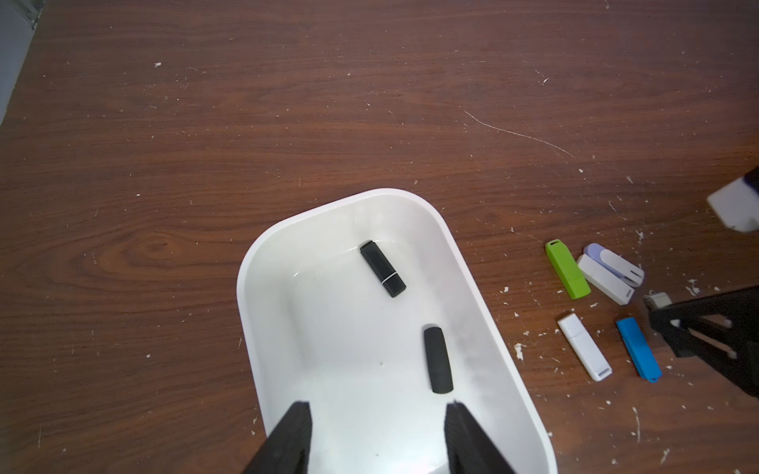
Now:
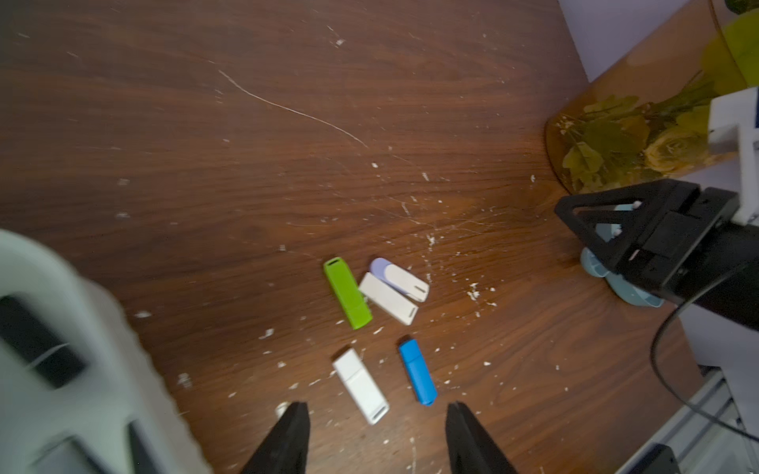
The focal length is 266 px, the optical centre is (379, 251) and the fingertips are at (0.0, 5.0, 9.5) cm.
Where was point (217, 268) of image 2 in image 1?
[469, 239]
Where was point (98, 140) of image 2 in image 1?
[403, 158]
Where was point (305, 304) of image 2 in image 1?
[531, 273]
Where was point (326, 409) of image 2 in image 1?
[553, 358]
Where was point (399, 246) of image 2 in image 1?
[608, 237]
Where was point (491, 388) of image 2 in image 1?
[724, 388]
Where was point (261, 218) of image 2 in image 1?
[496, 208]
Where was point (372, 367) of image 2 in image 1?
[591, 333]
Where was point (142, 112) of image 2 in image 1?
[424, 141]
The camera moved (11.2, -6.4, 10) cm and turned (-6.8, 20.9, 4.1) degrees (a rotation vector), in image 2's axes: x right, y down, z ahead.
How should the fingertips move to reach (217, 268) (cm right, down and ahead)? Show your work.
In image 1: (469, 239)
Lens distortion: small
With the camera's turn undone = (469, 239) rotated by (6.8, -20.9, -4.1) degrees = (367, 205)
Shift in x = 367 − 217 = 150 px
Pixels from centre = 367 − 379 = -12 px
Depth = (focal length × move right − pixels from centre × move ahead) / shift = (266 × 11.2 − (-12) × 10) / 150 = (2979.2 − (-120)) / 150 = 3099.2 / 150 = 20.7 cm
Right of the camera = (x − centre x) × depth / focal length = (217 − 379) × 20.7 / 266 = -12.6 cm
Down from the camera = (y − centre y) × depth / focal length = (268 − 251) × 20.7 / 266 = 1.3 cm
From the fingertips = (right, down, depth) − fingertips = (-12.6, 1.3, 20.7) − (0.0, 5.0, 9.5) = (-12.6, -3.7, 11.2) cm
Between the fingers? no
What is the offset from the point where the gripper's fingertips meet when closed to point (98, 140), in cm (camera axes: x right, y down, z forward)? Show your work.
In image 1: (403, 158)
Lens distortion: small
With the camera's turn undone = (403, 158) rotated by (6.8, -20.9, -4.1) degrees = (294, 118)
Shift in x = 294 − 98 = 196 px
Pixels from centre = 294 − 379 = -85 px
Depth = (focal length × move right − pixels from centre × move ahead) / shift = (266 × 11.2 − (-85) × 10) / 196 = (2979.2 − (-850)) / 196 = 3829.2 / 196 = 19.5 cm
Right of the camera ≈ -20.6 cm
Down from the camera ≈ -7.7 cm
From the fingertips = (right, down, depth) − fingertips = (-20.6, -7.7, 19.5) − (0.0, 5.0, 9.5) = (-20.6, -12.7, 10.0) cm
Between the fingers? no
